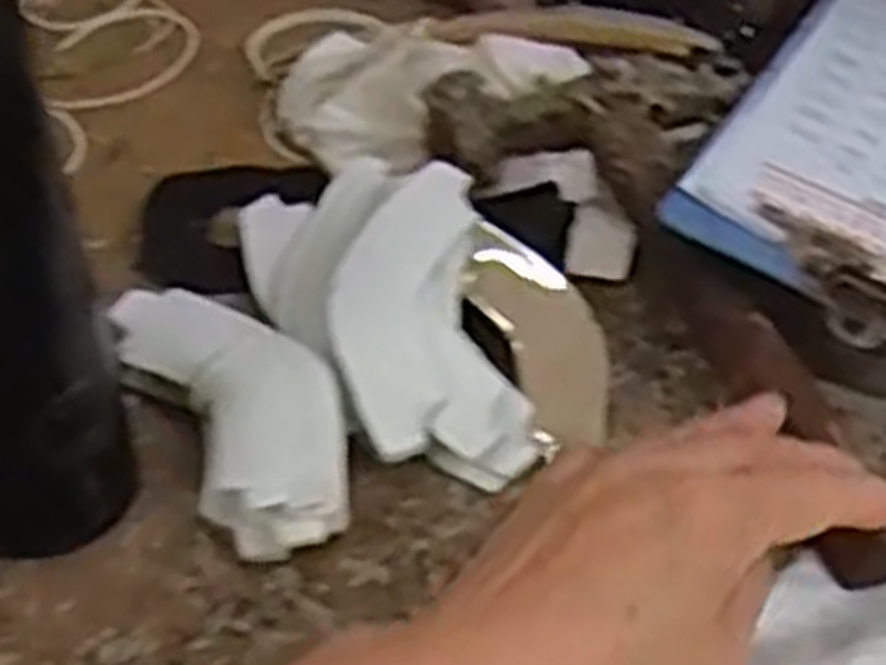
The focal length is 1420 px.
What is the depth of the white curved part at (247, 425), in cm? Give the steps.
Edges: (137, 289), (282, 562)
Physical size ≈ 10.4 cm
Apparent size = sqrt((282 - 137)^2 + (562 - 289)^2) = 309 px
Depth = focal length * physical size / apparent size = 1420 * 10.4 / 309 = 47.8 cm
